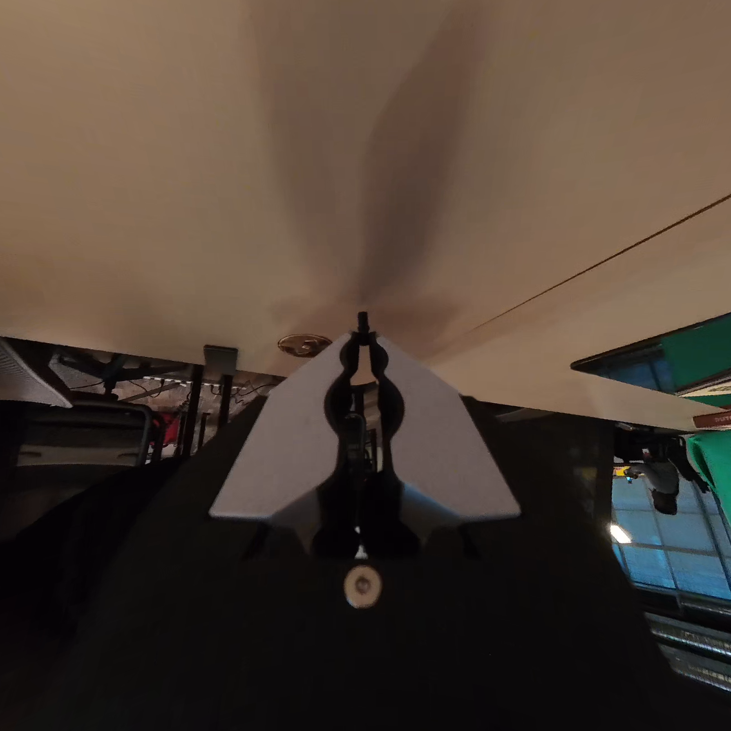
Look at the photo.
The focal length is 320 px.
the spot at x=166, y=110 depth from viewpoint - 0.075 m
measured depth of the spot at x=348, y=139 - 0.082 m
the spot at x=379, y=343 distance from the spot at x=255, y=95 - 0.079 m
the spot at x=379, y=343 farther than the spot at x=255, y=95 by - 0.050 m
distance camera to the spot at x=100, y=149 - 0.083 m
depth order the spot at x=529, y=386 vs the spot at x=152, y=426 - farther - the spot at x=152, y=426
